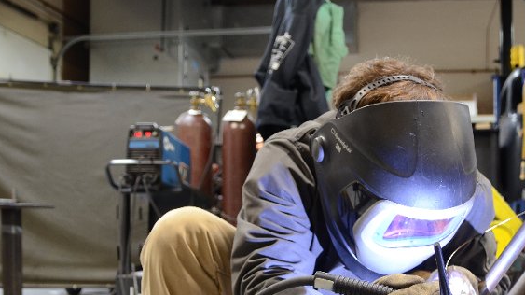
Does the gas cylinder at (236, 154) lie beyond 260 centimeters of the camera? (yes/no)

yes

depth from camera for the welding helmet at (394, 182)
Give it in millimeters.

1183 millimeters

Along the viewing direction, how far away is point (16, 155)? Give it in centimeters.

493.5 centimeters

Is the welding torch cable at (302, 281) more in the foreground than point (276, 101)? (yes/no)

yes

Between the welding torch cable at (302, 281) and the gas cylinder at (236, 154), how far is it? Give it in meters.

2.871 meters

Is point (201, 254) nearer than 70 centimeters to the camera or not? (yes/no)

no

